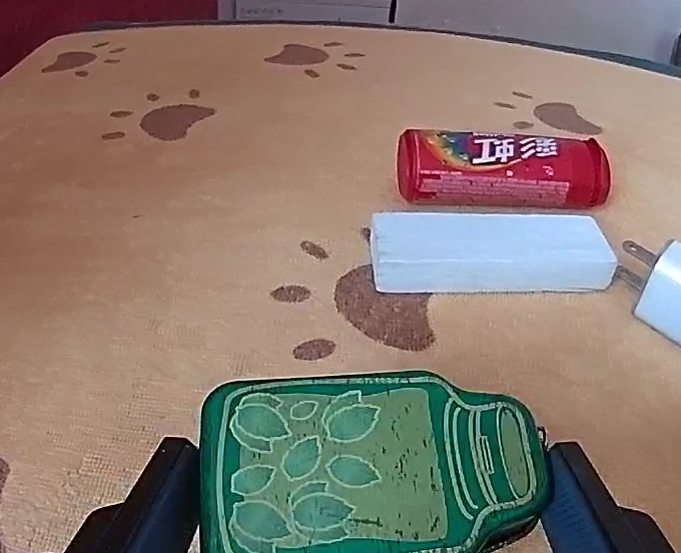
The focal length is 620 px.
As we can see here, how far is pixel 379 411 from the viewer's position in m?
0.113

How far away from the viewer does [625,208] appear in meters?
0.268

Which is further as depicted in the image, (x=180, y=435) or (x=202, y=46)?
(x=202, y=46)

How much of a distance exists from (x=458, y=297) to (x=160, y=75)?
0.253 meters

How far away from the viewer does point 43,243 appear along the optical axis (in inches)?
9.17

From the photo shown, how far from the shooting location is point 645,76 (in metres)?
0.416

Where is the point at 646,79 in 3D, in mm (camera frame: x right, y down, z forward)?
(231, -151, 413)

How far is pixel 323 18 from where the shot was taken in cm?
148.5

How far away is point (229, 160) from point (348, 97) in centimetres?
9.2

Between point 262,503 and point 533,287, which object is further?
point 533,287

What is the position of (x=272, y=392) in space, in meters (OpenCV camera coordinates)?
(-0.013, 0.022, 0.115)

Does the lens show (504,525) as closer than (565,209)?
Yes

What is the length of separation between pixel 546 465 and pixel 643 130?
300 millimetres

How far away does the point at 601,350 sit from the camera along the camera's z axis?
0.655 ft

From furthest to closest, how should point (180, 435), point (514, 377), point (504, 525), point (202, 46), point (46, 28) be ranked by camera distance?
point (46, 28) → point (202, 46) → point (514, 377) → point (180, 435) → point (504, 525)

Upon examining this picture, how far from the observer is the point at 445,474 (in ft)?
0.345

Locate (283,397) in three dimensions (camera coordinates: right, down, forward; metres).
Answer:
(-0.011, 0.023, 0.115)

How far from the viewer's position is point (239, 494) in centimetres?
10.1

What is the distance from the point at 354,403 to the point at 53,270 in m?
0.158

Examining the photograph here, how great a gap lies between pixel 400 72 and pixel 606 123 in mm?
132

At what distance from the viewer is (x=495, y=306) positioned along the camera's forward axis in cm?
21.5

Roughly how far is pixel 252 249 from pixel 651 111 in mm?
288

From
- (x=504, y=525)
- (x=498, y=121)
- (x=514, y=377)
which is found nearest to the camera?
(x=504, y=525)
